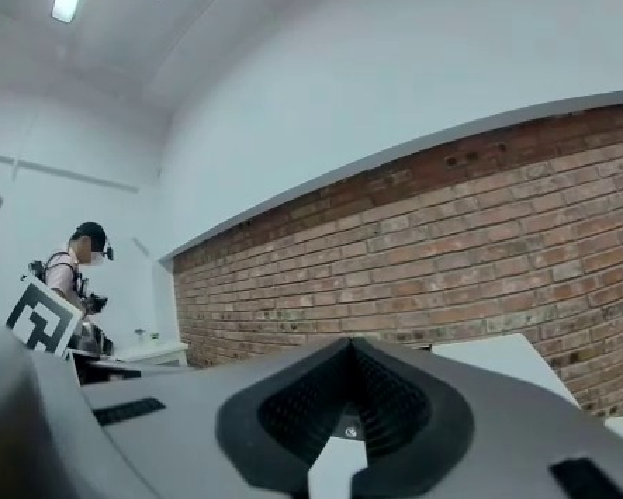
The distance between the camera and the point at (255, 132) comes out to 104 cm.
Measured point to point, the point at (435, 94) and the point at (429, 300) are 69 cm apart.
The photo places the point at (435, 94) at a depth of 51 cm.
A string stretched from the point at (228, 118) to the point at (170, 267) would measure 146 cm.
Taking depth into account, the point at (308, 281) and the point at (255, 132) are 82 cm apart.
